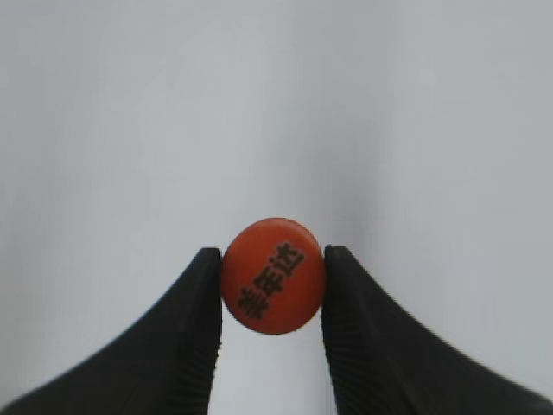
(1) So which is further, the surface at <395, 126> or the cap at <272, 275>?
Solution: The surface at <395, 126>.
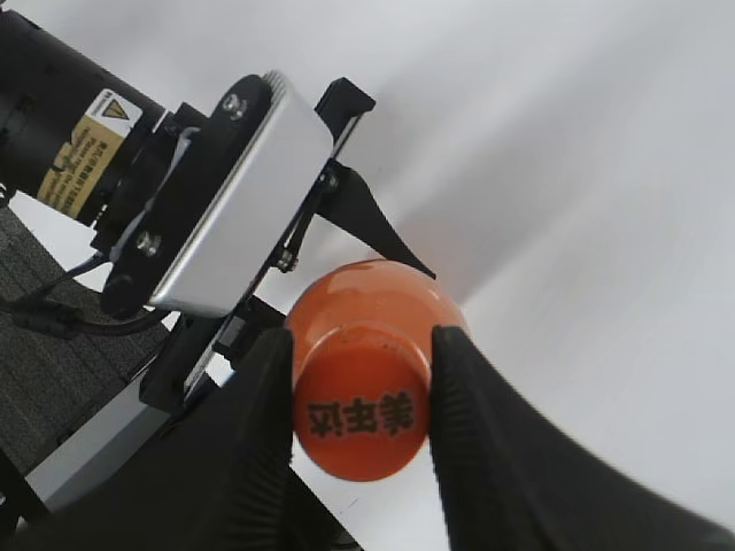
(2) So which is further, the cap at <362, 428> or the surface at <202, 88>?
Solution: The surface at <202, 88>.
